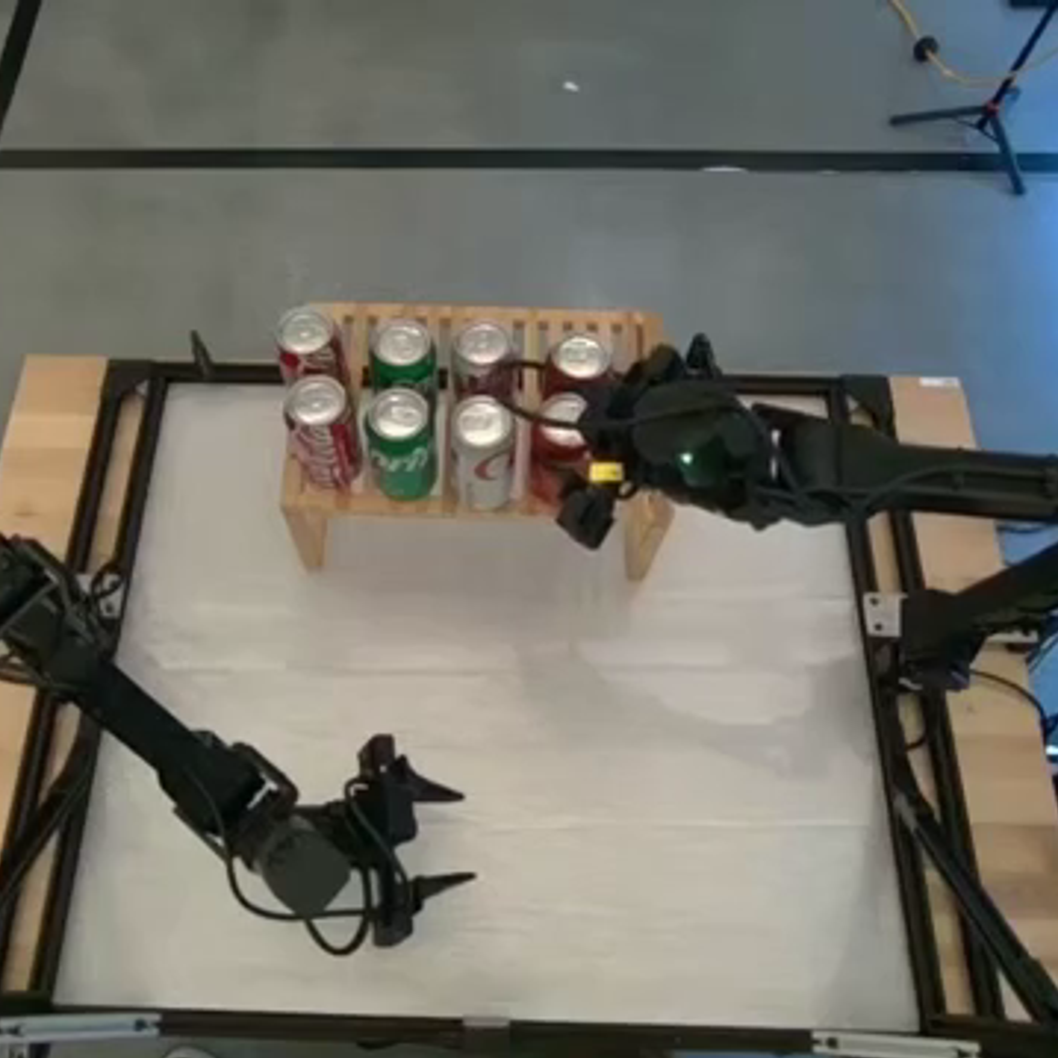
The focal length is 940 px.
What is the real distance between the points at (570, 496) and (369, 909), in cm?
40.6
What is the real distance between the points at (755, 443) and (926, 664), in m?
0.384
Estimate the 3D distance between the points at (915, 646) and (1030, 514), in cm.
28.1
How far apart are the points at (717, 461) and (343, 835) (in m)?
0.452
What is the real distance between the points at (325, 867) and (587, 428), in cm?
40.1
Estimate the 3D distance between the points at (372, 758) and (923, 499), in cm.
52.0
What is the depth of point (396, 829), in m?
0.785
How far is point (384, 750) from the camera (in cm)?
87.7
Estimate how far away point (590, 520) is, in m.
0.782
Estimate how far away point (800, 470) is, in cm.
68.0
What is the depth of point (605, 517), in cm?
79.5
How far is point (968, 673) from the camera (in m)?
0.951
